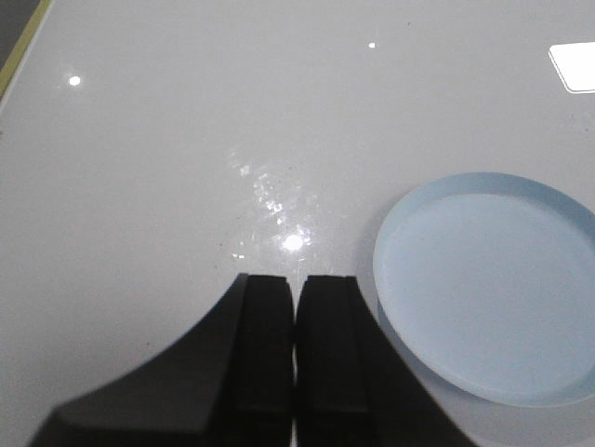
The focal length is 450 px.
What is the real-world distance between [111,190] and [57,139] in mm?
102

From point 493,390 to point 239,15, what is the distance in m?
0.497

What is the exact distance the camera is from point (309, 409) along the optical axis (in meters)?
0.072

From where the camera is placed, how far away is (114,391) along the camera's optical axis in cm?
7.0

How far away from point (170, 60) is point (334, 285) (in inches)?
19.51

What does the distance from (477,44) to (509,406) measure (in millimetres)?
377

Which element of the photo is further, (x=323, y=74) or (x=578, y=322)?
(x=323, y=74)

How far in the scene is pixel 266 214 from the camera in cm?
40.0

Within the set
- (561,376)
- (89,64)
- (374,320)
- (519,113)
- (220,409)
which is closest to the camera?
(220,409)

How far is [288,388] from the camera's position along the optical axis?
0.076m

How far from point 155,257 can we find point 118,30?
347mm

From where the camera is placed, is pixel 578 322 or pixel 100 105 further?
pixel 100 105

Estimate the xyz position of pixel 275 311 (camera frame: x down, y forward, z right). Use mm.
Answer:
(23, 98, -5)

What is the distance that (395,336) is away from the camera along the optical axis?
1.084 ft

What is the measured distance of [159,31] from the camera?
1.883ft

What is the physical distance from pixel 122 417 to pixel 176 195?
1.224 ft

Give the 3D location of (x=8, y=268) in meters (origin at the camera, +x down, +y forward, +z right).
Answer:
(0.056, 0.390, -0.246)

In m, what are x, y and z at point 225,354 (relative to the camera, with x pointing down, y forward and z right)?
(0.026, 0.079, -0.012)

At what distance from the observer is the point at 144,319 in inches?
13.91

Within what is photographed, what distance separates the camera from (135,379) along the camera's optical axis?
73 millimetres

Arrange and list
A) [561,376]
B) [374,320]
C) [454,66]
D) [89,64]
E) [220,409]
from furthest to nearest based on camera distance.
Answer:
[89,64] > [454,66] > [561,376] > [374,320] > [220,409]

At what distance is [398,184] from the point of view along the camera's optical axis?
1.340 feet

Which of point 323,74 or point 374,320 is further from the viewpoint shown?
point 323,74
